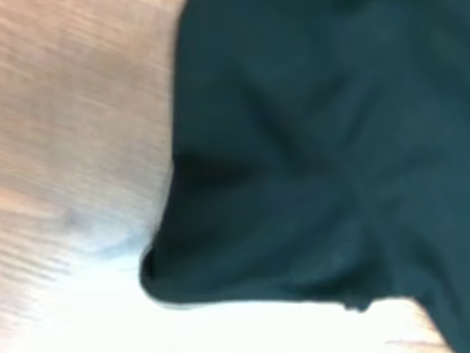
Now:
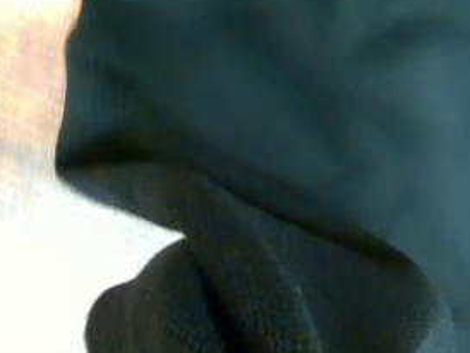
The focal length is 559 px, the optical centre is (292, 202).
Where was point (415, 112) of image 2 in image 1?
[378, 39]
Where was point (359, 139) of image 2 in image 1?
[346, 58]
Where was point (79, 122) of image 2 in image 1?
[185, 58]
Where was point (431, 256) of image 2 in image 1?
[398, 129]
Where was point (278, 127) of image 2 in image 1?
[297, 54]
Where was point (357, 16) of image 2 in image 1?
out of view
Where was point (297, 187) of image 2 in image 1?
[311, 90]
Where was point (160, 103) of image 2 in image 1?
[229, 44]
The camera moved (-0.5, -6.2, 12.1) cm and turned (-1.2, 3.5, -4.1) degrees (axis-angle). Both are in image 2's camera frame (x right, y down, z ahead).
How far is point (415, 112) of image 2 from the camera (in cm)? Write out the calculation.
In image 1: (378, 39)
Lens distortion: small
Without the rotation = (378, 39) rotated by (1.2, -3.5, 4.1) degrees = (356, 33)
Parallax in y = 33 - 112 = -79 px
Pixels from centre = 33 - 202 = -169 px
Depth = (focal length * move down - pixels from centre * move ahead) / parallax = (559 * (-6.2) - (-169) * 12.1) / (-79) = (-3465.8 - (-2044.9)) / (-79) = -1420.9 / (-79) = 18.0 cm
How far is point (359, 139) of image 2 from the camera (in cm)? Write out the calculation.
In image 1: (346, 58)
Lens distortion: small
Without the rotation = (346, 58) rotated by (1.2, -3.5, 4.1) degrees = (322, 49)
Parallax in y = 49 - 139 = -90 px
Pixels from centre = 49 - 202 = -153 px
Depth = (focal length * move down - pixels from centre * move ahead) / parallax = (559 * (-6.2) - (-153) * 12.1) / (-90) = (-3465.8 - (-1851.3)) / (-90) = -1614.5 / (-90) = 17.9 cm
